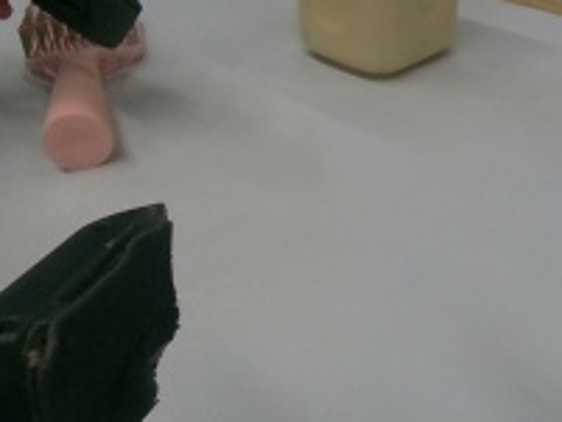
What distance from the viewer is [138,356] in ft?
0.288

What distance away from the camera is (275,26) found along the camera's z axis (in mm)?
448

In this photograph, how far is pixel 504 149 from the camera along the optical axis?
28.8 cm

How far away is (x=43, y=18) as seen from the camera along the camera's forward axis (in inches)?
15.71

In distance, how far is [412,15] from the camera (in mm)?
339

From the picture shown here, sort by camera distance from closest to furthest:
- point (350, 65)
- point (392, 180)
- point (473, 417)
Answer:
point (473, 417)
point (392, 180)
point (350, 65)

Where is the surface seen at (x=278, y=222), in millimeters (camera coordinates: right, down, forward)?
(0, 5, 258)

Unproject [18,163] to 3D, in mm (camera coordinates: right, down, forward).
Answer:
(-126, -23, 315)

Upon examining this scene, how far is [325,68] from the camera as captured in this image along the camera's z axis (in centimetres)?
38.1

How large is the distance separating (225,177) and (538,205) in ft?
0.466

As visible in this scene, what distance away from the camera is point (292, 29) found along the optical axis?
1.440 ft

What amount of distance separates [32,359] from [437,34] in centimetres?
34.2

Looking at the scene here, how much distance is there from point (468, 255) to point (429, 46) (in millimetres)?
179

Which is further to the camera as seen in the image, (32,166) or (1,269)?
(32,166)

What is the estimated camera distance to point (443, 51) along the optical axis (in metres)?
0.391

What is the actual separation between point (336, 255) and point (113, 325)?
0.163 m

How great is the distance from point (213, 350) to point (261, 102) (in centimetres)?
18.0

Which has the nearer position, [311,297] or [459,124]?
[311,297]

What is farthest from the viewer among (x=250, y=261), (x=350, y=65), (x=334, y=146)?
(x=350, y=65)

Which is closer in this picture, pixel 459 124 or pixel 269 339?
pixel 269 339

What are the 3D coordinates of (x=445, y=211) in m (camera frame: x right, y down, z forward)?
(0.071, 0.000, 0.253)

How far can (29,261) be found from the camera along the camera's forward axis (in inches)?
9.90
